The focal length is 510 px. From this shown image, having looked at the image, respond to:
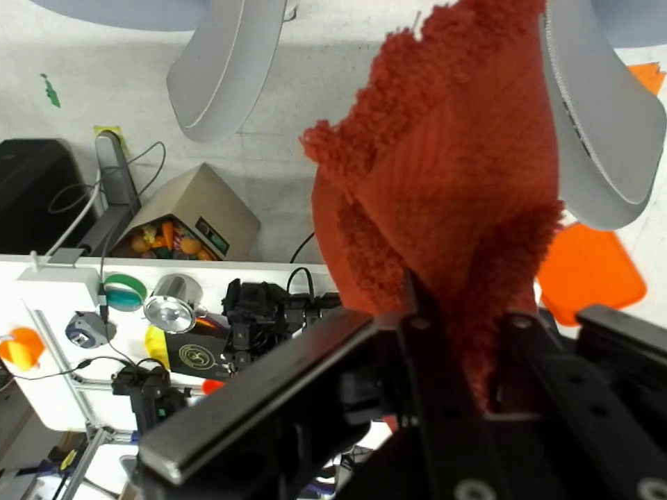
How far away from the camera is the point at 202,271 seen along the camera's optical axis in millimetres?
977

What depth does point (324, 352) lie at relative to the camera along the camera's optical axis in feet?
0.36

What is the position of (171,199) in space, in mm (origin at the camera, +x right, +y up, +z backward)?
(-447, 140, -1435)

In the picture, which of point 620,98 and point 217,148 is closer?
point 620,98

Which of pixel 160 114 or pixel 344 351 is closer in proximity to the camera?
pixel 344 351

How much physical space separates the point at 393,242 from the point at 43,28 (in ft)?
5.16

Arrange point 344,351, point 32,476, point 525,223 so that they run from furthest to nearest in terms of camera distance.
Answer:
1. point 32,476
2. point 525,223
3. point 344,351

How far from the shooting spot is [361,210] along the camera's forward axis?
6.83 inches

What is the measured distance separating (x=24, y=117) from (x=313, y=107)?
0.87 metres

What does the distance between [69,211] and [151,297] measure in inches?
30.85

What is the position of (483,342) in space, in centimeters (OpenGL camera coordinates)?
(4.0, -2.4, -13.3)

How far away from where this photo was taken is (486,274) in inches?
6.00

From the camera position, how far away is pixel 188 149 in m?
1.55

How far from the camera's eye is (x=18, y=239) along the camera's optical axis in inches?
53.59

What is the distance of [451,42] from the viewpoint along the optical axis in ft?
0.50

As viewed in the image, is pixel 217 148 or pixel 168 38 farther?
pixel 217 148

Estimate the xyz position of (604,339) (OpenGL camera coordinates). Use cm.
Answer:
(6.3, -2.1, -11.5)

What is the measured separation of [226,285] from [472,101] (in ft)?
2.84

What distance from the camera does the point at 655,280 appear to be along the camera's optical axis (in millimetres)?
1646

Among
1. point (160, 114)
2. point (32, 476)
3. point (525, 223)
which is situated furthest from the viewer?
point (32, 476)

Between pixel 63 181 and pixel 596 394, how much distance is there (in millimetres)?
1711

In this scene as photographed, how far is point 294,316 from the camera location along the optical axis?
0.90 m

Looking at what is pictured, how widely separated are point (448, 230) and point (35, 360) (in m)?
1.23
